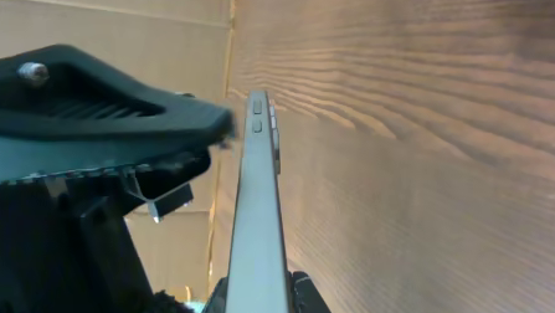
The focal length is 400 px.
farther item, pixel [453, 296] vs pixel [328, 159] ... Pixel [328, 159].
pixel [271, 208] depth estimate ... 9.3 centimetres.
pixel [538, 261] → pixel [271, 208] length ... 21.1 centimetres.
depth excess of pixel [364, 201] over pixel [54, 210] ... 24.8 centimetres.
